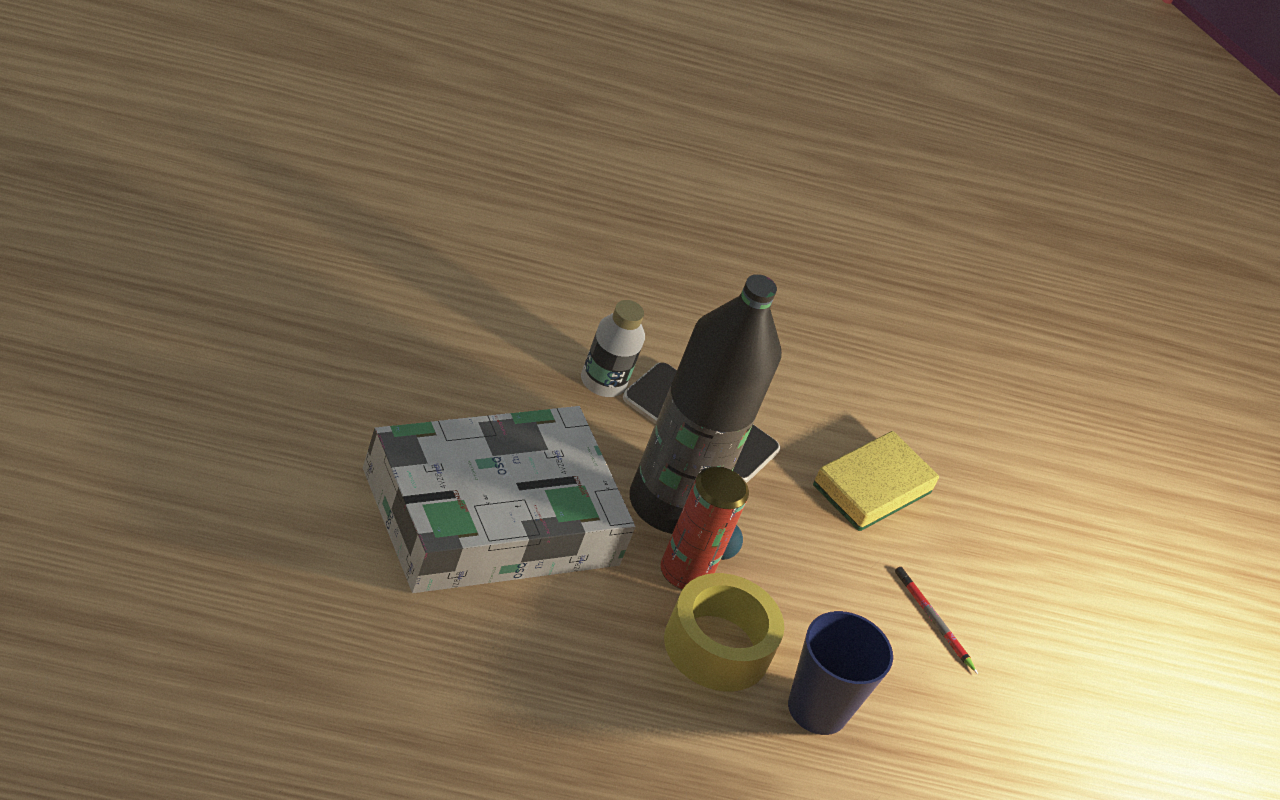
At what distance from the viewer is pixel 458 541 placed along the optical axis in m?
2.687

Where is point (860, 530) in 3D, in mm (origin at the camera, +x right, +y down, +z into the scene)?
(225, 133, 2921)

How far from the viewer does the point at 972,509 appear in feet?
9.804

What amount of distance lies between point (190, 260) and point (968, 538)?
2.787 feet

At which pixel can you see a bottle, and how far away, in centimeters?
(614,350), 290.9 centimeters

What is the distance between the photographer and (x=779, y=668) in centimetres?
276.9

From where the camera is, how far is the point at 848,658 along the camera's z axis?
273.6cm

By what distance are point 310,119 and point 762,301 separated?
0.699 meters

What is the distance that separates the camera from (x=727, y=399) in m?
2.712

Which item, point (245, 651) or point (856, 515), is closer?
point (245, 651)

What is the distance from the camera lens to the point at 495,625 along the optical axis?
2711 mm

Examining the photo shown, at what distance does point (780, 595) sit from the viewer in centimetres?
283.4

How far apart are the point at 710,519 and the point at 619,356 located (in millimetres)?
262

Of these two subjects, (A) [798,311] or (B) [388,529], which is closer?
(B) [388,529]

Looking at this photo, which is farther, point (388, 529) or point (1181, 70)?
point (1181, 70)

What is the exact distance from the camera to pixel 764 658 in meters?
2.712

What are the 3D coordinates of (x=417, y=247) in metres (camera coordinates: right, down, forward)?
(-0.236, -0.162, 3.034)

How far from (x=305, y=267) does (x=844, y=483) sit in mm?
600
